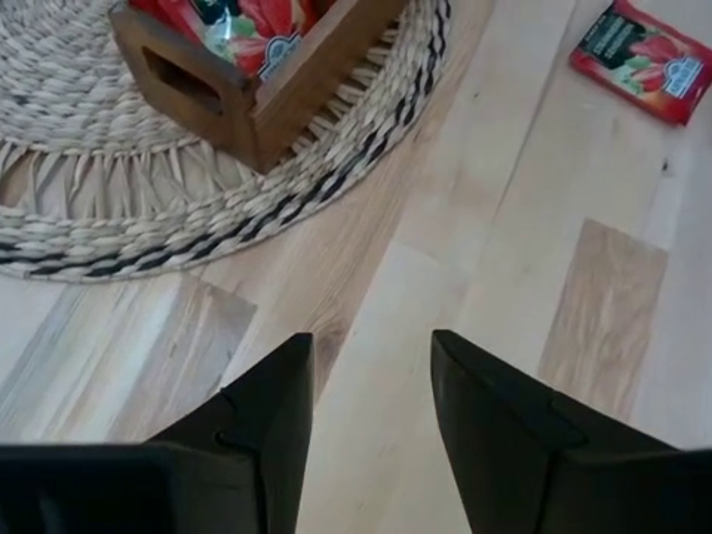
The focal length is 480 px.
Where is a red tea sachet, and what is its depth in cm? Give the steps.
Location: (653, 66)
Endpoints: (591, 28), (703, 93)
Size in the image = √((703 − 591)² + (93 − 28)²) = 129 px
True size ≈ 7.3 cm
Distance from the camera = focal length × true size / size in the image = 480 × 7.3 / 129 = 27.2 cm
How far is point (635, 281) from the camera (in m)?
0.240
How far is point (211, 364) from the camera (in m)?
0.219
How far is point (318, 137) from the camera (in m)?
0.253
